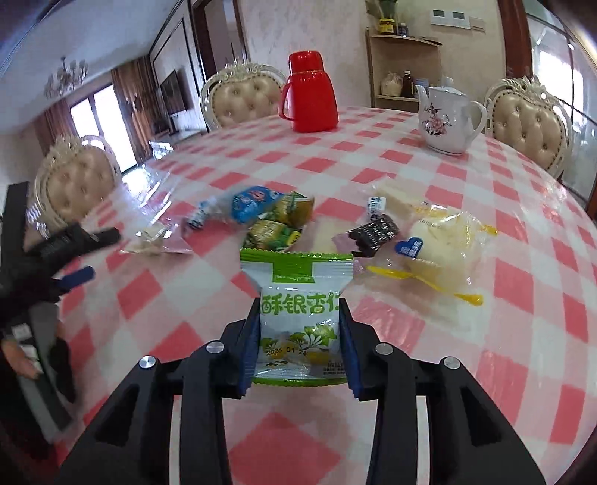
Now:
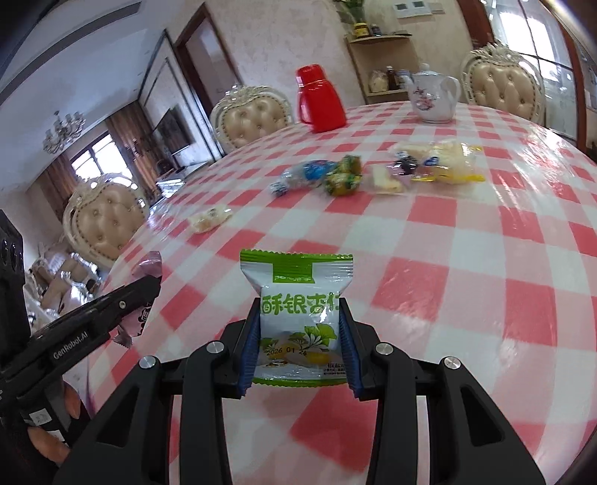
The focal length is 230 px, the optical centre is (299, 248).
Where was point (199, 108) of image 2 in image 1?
[202, 74]
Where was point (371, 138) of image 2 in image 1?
[353, 157]
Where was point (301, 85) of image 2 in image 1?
[291, 72]
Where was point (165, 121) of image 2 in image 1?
[170, 80]
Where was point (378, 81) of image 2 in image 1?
[391, 85]
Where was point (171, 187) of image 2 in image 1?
[161, 149]
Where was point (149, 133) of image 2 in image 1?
[152, 90]
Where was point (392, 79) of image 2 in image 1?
[407, 85]
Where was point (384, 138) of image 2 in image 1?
[369, 162]
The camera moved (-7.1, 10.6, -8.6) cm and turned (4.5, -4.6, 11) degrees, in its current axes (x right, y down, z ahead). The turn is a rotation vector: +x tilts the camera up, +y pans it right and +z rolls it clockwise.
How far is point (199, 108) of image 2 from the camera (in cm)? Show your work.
Match in image 1: (202, 74)
Lens distortion: too large to triangulate
Depth ≈ 223.5 cm
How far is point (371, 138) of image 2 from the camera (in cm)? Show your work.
Match in image 1: (353, 157)
Lens distortion: too large to triangulate
Depth ≈ 48.8 cm
